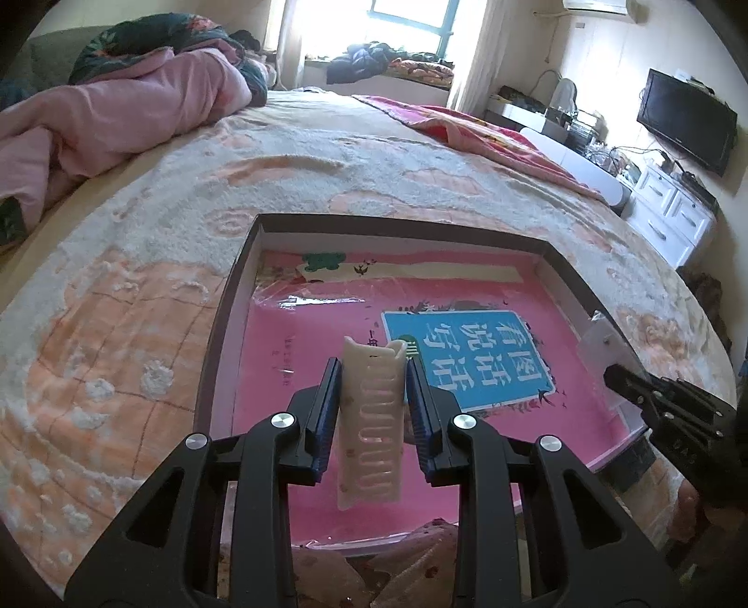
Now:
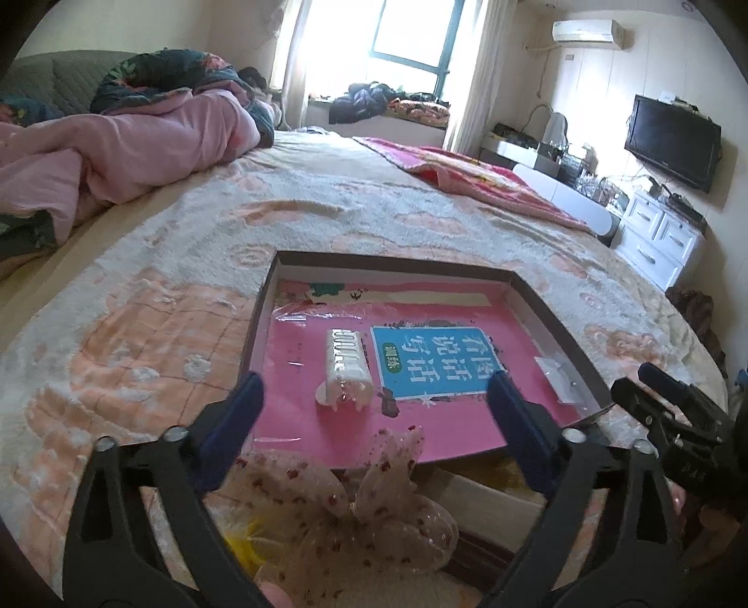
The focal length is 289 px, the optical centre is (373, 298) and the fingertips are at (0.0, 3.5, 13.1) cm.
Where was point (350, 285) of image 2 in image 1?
[354, 256]
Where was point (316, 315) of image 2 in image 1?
[310, 298]
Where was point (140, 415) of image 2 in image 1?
[93, 447]
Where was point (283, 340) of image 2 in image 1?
[265, 335]
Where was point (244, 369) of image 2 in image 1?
[207, 380]
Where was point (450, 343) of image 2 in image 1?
[483, 333]
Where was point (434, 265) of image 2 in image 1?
[454, 230]
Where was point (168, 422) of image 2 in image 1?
[126, 457]
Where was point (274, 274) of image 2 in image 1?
[254, 245]
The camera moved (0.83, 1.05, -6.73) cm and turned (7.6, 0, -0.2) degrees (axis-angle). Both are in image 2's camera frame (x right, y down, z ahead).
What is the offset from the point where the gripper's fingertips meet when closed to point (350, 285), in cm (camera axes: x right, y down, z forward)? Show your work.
In image 1: (354, 256)
Lens distortion: too large to triangulate
Estimated depth ~ 31.7 cm
Right of the camera ~ -2.4 cm
Down from the camera ~ -1.3 cm
Offset = (right, down, depth) - fingertips = (-2.4, -1.3, 31.7) - (0.0, 3.5, 13.1) = (-2.4, -4.8, 18.6) cm
If I closed now, would that point be between the fingertips? no
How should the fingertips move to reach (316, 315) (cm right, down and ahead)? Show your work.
In image 1: (310, 298)
Lens distortion: small
Corrected for the turn = (310, 298) rotated by (-7.6, 0, 0.2) degrees = (309, 336)
Parallax in y = 336 - 315 = 21 px
Pixels from centre = 336 - 298 = 38 px
Depth = (focal length * move down - pixels from centre * move ahead) / parallax = (289 * 1.05 - 38 * (-6.73)) / 21 = (303.45 - (-255.74)) / 21 = 559.19 / 21 = 26.6 cm
Right of the camera = (x - centre x) * depth / focal length = (316 - 373) * 26.6 / 289 = -5.2 cm
Down from the camera = (y - centre y) * depth / focal length = (315 - 298) * 26.6 / 289 = 1.6 cm
Offset = (right, down, depth) - fingertips = (-5.2, 1.6, 26.6) - (0.0, 3.5, 13.1) = (-5.2, -1.9, 13.5) cm
If I closed now, would that point be between the fingertips? no
